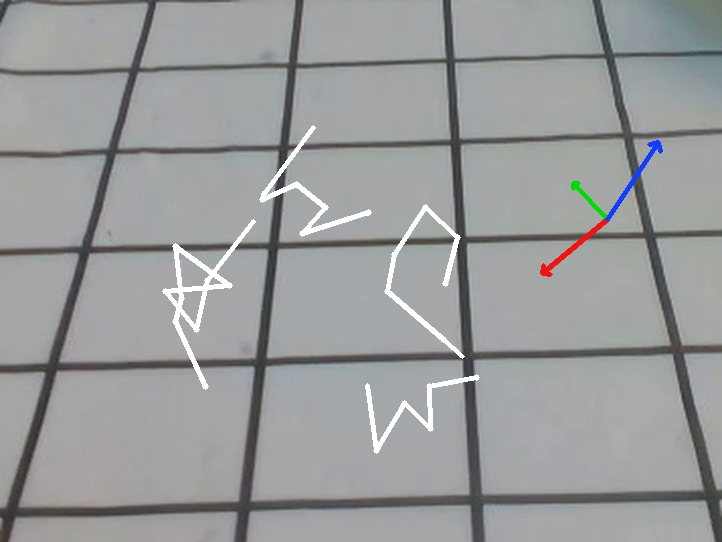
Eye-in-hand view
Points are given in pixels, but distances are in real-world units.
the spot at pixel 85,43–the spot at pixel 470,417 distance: 20 centimetres
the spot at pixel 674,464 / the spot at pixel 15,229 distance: 18 centimetres
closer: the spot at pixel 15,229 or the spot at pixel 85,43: the spot at pixel 15,229
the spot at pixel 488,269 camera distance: 31 centimetres
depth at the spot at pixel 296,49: 39 centimetres
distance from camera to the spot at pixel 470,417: 28 centimetres
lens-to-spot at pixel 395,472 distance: 27 centimetres
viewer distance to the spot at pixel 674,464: 26 centimetres
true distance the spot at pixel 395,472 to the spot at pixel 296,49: 17 centimetres
